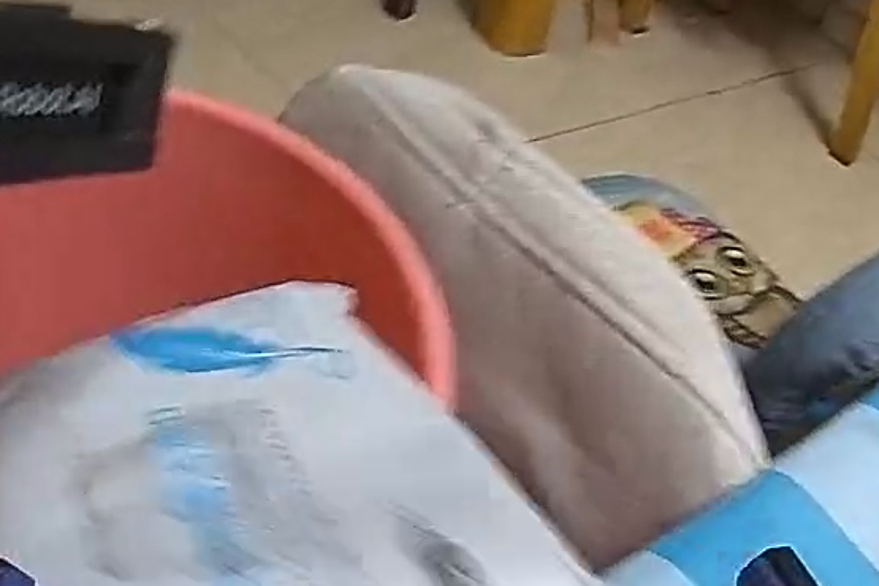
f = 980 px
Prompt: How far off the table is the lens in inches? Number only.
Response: 7.8

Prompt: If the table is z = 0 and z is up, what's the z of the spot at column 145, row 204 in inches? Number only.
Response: 0.7

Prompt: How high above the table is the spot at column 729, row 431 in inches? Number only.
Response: 0.0

